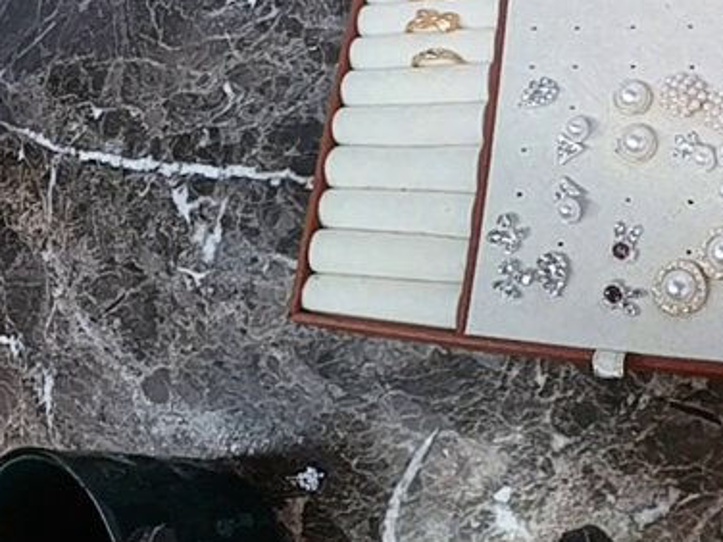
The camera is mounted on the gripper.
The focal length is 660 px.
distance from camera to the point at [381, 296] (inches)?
8.2 inches.

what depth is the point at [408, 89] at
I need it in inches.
8.6 inches.

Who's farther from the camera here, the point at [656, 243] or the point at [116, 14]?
The point at [116, 14].

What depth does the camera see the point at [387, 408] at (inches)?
8.8 inches.

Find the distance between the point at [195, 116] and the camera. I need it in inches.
11.7 inches.

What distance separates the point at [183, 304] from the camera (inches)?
10.8 inches.

